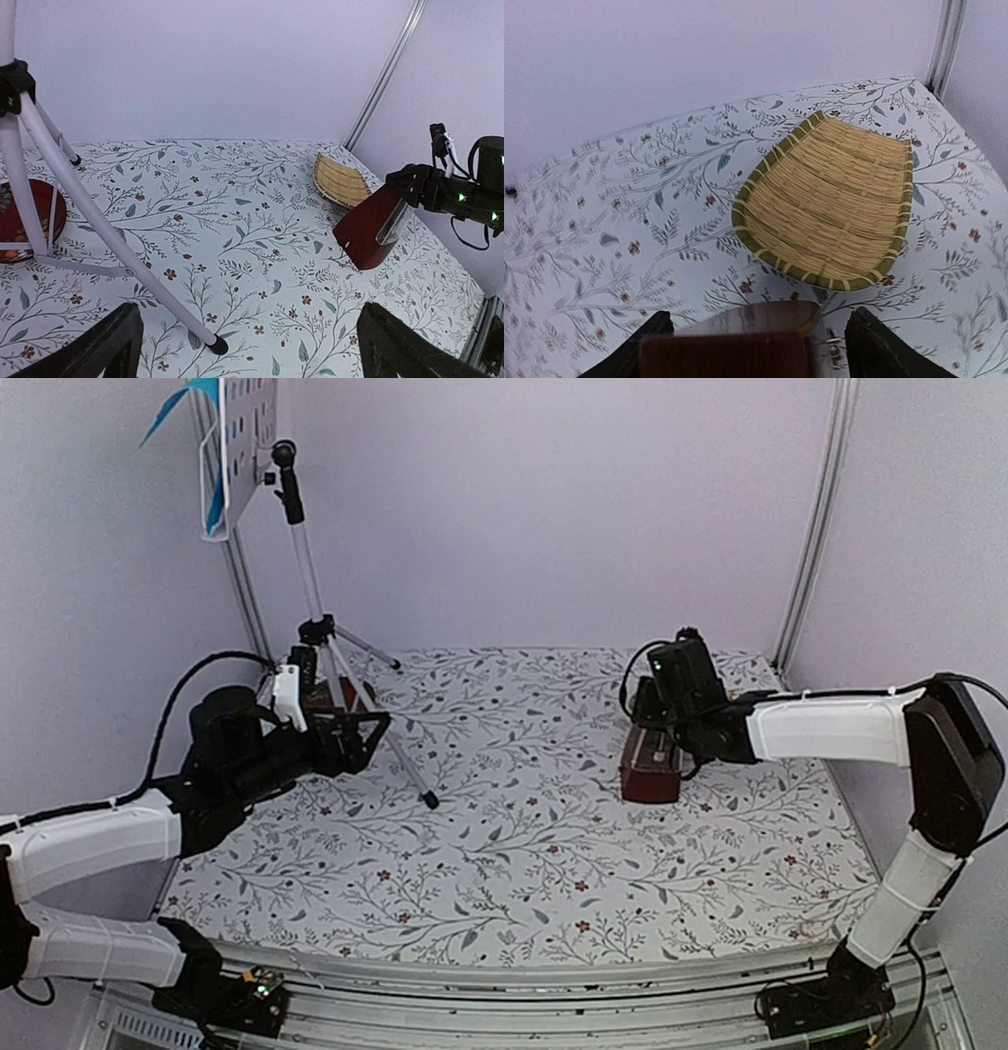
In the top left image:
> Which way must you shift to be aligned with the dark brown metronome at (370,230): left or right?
Right.
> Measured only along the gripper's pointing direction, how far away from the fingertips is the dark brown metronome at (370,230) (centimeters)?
29.9 cm.
